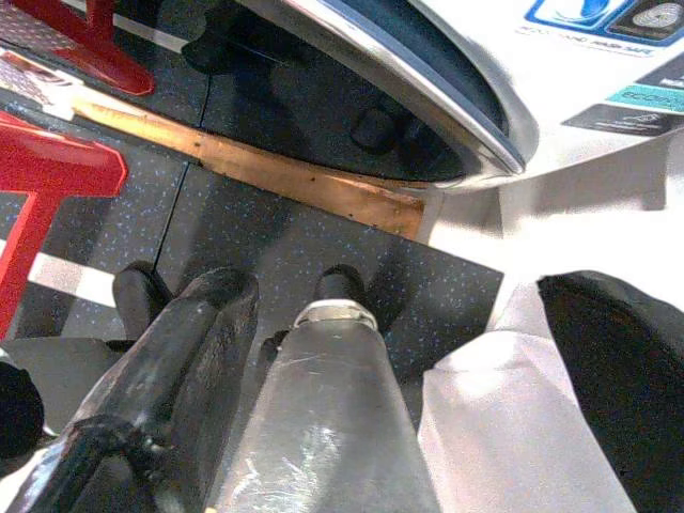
[INFO] real distance the dark speckled floor seen at x=428, y=290 to the spot at pixel x=323, y=284: 15.3 centimeters
[INFO] the dark speckled floor seen at x=428, y=290 distance from viewpoint: 62.9 centimeters
[INFO] the spot at pixel x=186, y=221 z-depth: 61.4 centimeters
[INFO] depth of the spot at pixel x=423, y=276: 62.7 centimeters
[INFO] distance the spot at pixel x=624, y=138 to the spot at pixel x=423, y=276: 42.0 centimeters
[INFO] the spot at pixel x=184, y=356 z distance from camera: 6.3 centimeters
[INFO] the spot at pixel x=184, y=356 to the spot at pixel x=186, y=221 dist: 58.8 centimeters
[INFO] d_depth(the spot at pixel x=102, y=306, the spot at pixel x=624, y=138): 40.6 centimeters
